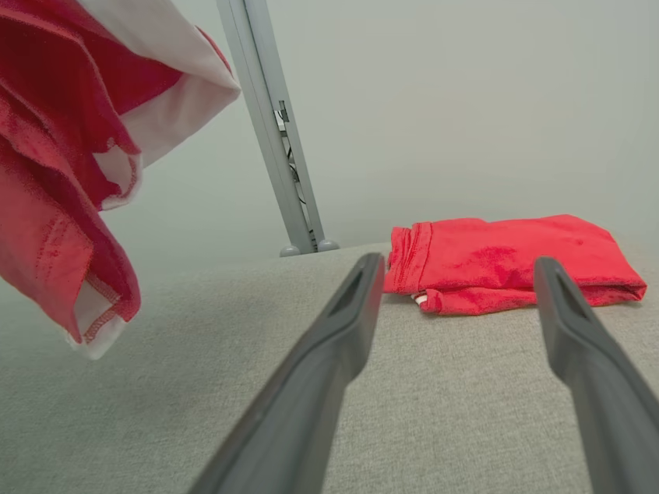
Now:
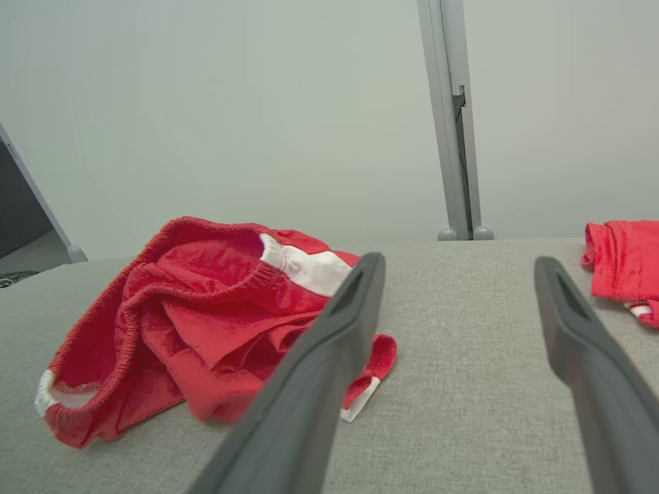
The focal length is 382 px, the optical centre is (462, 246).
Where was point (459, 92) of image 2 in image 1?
[280, 107]
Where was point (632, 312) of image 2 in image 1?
[417, 301]
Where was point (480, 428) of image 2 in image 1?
hidden
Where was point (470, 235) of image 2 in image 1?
[315, 249]
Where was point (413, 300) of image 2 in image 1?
[210, 323]
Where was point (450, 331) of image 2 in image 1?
[242, 348]
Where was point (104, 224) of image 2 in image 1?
out of view
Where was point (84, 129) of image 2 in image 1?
out of view
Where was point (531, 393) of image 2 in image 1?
hidden
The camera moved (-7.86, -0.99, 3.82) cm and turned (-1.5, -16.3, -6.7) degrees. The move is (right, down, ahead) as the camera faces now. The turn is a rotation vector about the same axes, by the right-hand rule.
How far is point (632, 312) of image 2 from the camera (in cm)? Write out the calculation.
In image 1: (417, 301)
Lens distortion: small
With the camera's turn undone = (417, 301) rotated by (1.5, 16.3, 6.7) degrees = (521, 292)
Shift in x = 521 - 632 = -111 px
Pixels from centre = 521 - 462 = 59 px
Depth = (focal length × move right - pixels from centre × move ahead) / shift = (382 × (-7.86) - 59 × 3.82) / (-111) = (-3002.52 - 225.38) / (-111) = -3227.9 / (-111) = 29.1 cm
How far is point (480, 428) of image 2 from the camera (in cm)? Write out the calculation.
In image 1: hidden, so can't triangulate
Depth by eye ≈ 21.6 cm
